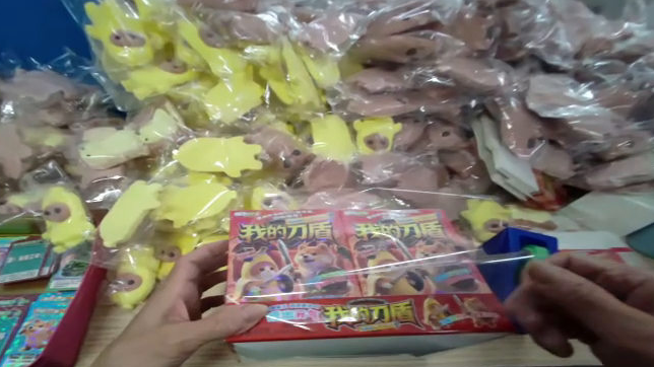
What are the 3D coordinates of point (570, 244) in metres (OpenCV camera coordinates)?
(0.360, 0.129, 0.542)

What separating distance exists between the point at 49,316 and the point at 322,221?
1.098 ft

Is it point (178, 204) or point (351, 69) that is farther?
point (351, 69)

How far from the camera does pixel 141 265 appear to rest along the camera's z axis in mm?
343

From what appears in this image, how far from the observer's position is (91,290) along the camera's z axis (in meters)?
0.292

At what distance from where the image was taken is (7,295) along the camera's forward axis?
0.953 ft

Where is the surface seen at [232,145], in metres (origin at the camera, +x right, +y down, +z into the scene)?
(-0.118, -0.061, 0.407)

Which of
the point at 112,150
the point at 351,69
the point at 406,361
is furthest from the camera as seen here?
the point at 351,69

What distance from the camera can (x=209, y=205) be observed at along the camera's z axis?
0.379 m

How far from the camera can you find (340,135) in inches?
20.26

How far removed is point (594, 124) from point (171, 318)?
24.30 inches

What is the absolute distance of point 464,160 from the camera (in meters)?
0.595

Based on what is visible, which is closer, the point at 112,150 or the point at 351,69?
the point at 112,150

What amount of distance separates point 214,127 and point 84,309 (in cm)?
32.6

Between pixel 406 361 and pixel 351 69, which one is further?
pixel 351 69

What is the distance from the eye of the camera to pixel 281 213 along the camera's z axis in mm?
296

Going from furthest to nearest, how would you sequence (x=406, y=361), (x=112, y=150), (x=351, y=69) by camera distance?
(x=351, y=69)
(x=112, y=150)
(x=406, y=361)

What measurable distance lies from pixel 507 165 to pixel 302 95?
297mm

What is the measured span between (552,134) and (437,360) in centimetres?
45.5

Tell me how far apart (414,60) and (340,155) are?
187 mm

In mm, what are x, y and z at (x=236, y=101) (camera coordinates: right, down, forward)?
(-121, -138, 447)

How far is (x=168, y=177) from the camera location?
42.3 cm

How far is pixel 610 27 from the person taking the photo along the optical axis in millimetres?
671
